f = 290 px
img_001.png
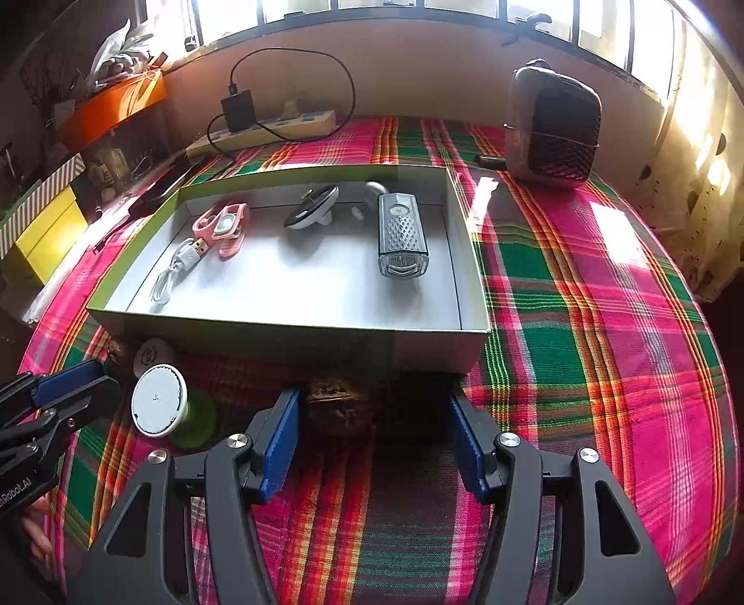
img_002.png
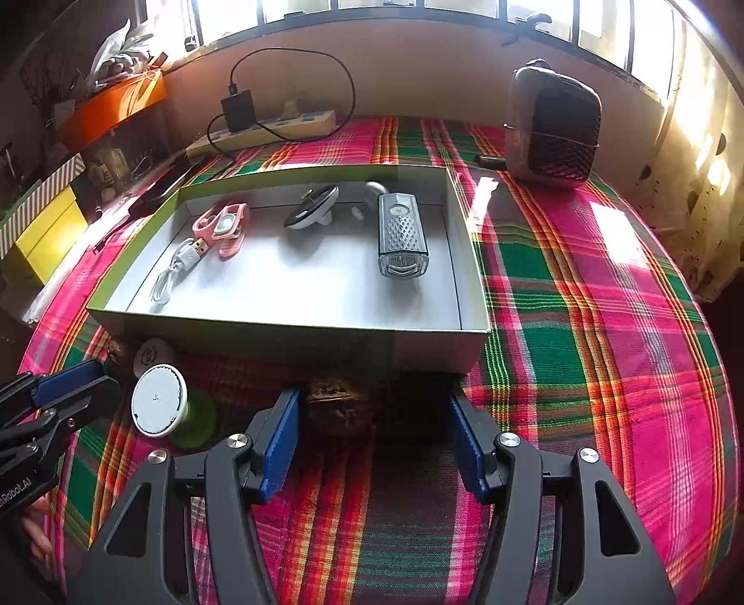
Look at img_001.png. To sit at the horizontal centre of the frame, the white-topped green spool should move right.
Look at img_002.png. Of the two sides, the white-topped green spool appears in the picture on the left.
